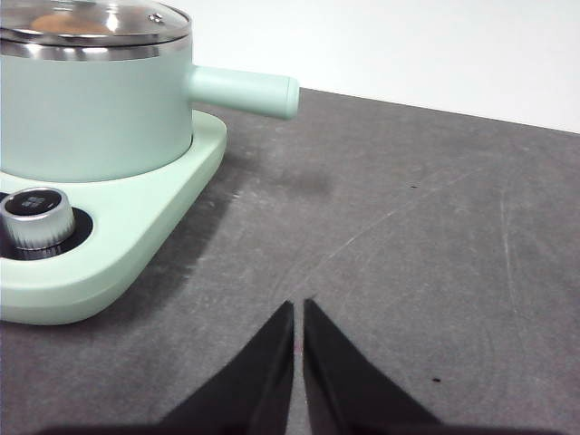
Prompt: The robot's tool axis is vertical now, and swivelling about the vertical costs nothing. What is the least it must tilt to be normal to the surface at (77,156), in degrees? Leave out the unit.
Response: 90

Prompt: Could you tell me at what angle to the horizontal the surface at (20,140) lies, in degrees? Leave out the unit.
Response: 89

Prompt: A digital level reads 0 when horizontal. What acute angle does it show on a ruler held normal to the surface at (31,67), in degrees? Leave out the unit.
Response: 1

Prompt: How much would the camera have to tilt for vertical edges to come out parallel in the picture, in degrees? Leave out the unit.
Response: 34

